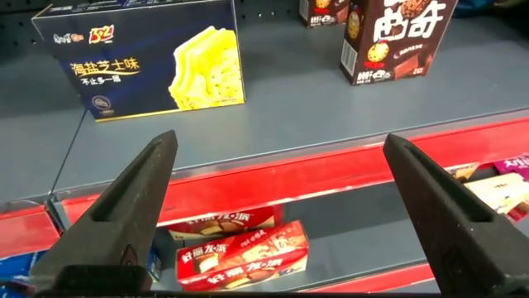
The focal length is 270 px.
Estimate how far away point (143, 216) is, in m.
0.09
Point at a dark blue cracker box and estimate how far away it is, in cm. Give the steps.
Location: (145, 61)
Edges: (59, 64), (238, 44)
Span in the image = √((238 - 59)² + (64 - 44)²) = 180 px
Physical span ≈ 15.7 cm
Distance from the camera = focal length · physical span / span in the image = 270 · 15.7 / 180 = 23.6 cm
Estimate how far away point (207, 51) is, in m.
0.24
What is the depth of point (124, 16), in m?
0.22
